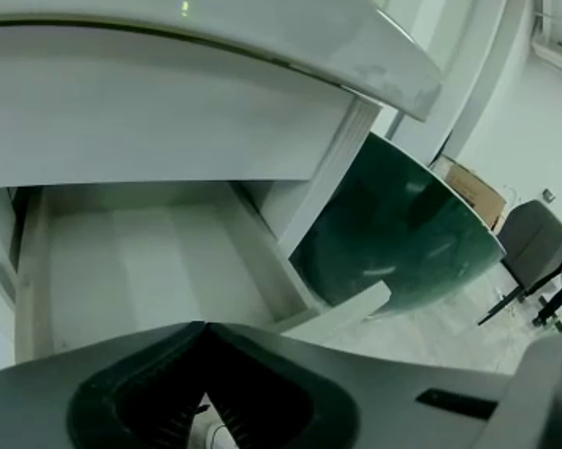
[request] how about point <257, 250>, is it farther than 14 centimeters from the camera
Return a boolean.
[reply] True
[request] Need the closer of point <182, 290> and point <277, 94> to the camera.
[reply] point <277, 94>
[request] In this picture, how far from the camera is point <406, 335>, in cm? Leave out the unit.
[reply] 122.4
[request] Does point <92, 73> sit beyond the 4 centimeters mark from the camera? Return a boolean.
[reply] True
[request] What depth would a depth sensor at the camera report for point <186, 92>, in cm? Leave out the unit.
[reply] 11.5
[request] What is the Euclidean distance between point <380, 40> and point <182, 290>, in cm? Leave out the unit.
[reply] 28.1
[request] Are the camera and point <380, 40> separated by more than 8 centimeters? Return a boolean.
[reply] True
